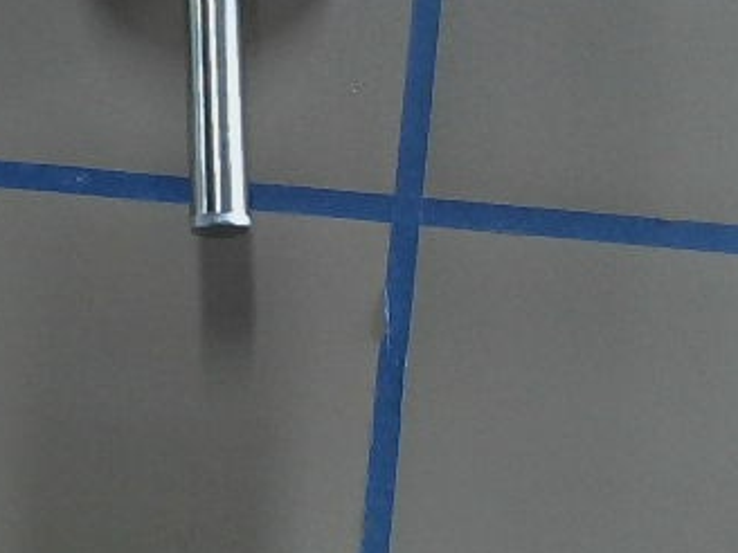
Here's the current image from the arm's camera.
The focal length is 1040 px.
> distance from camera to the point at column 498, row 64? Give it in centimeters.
37.3 centimeters.
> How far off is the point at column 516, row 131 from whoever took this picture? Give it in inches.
14.6 inches.
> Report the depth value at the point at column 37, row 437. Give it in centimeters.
36.2 centimeters.
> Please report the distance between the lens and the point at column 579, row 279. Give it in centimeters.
36.9 centimeters.
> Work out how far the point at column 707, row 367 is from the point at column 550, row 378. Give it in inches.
2.1 inches.
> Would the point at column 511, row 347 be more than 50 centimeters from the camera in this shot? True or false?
False.
